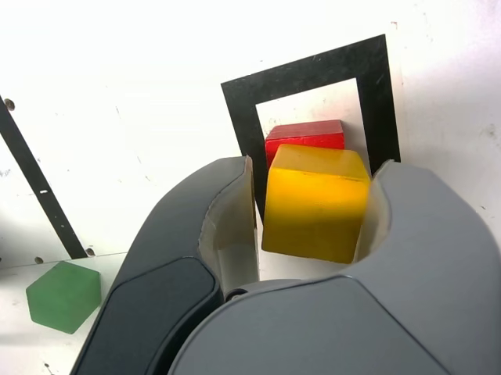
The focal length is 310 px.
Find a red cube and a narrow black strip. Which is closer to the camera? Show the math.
Red cube: pixel (304, 134), depth ≈ 15.9 cm
Narrow black strip: pixel (39, 188), depth ≈ 25.9 cm
Comparison: 15.9 < 25.9
Closer: red cube
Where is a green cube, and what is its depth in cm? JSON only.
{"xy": [65, 295], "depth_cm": 25.2}
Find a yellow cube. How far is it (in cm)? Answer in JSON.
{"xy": [317, 203], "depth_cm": 12.0}
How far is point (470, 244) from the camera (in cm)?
6.7
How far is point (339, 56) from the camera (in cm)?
17.4
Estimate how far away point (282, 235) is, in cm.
12.7
